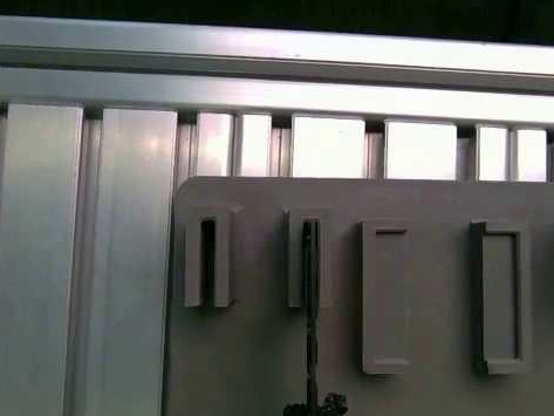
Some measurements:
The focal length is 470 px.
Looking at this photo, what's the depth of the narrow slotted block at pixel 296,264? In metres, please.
0.177 metres
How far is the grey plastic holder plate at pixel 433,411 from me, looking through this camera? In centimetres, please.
18.1 centimetres
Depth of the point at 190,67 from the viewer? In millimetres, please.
198 millimetres
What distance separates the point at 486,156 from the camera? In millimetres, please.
198 millimetres
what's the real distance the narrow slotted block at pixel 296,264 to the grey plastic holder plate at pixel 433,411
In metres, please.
0.082 metres
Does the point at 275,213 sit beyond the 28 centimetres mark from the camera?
No
